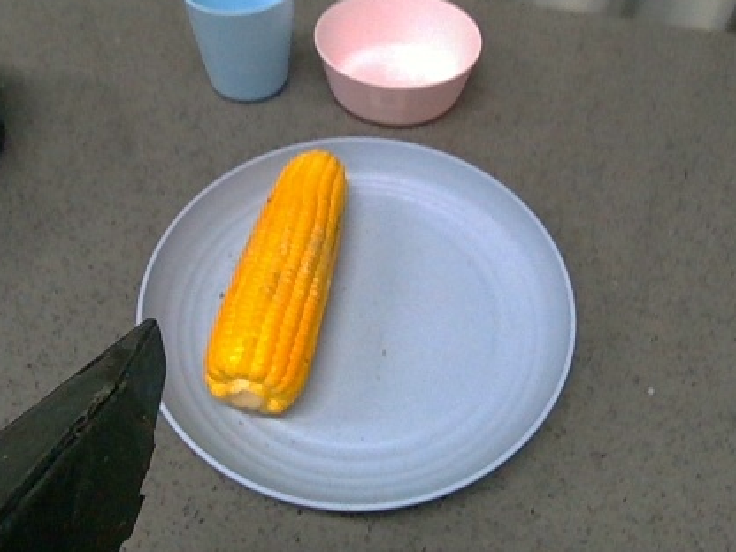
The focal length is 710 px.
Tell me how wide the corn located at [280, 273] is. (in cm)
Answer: 4.8 cm
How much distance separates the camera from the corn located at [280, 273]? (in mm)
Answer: 347 mm
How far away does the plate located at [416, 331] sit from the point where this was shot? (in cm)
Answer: 38.1 cm
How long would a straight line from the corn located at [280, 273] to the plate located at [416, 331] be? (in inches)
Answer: 3.3 in
